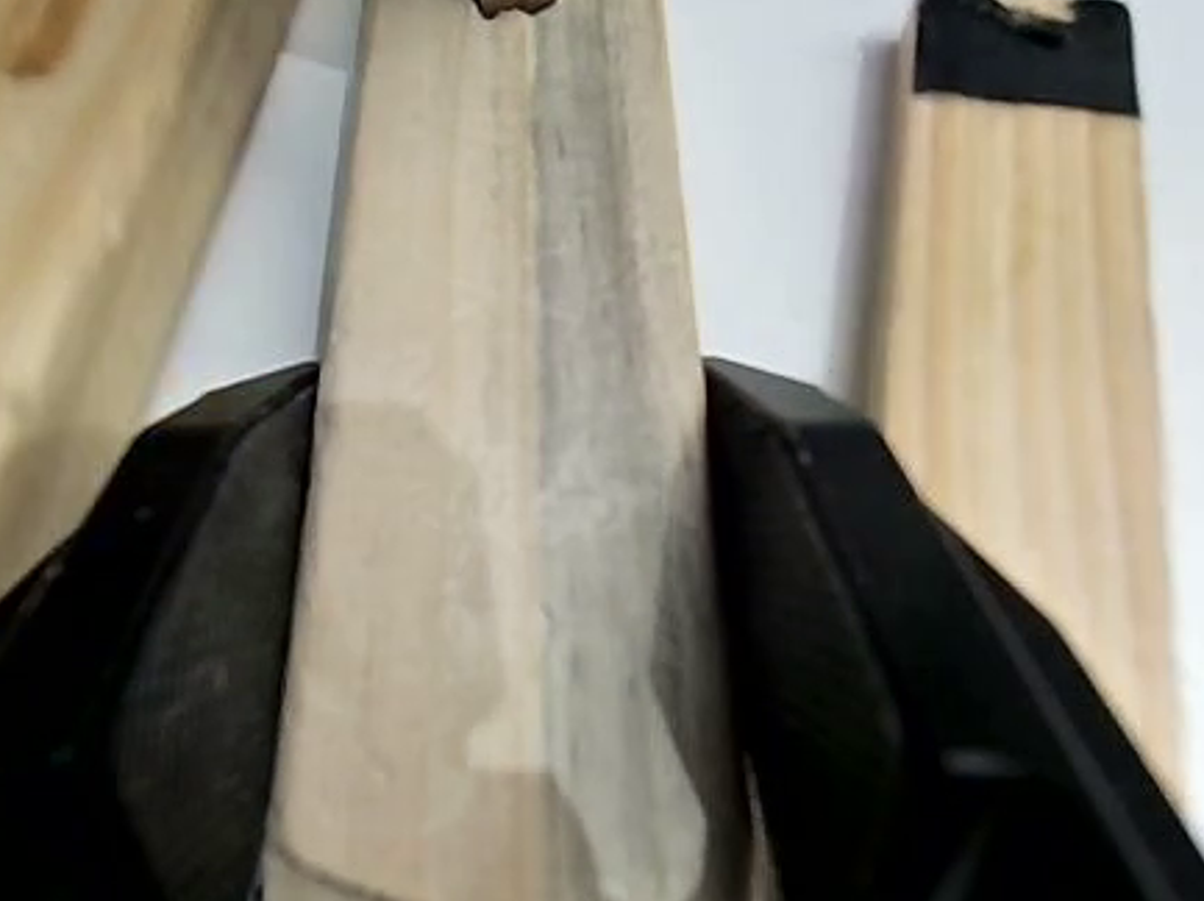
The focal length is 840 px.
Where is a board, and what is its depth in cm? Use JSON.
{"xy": [1016, 407], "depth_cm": 9.0}
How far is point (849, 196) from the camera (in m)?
0.11
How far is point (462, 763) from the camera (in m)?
0.07
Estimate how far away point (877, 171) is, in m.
0.11
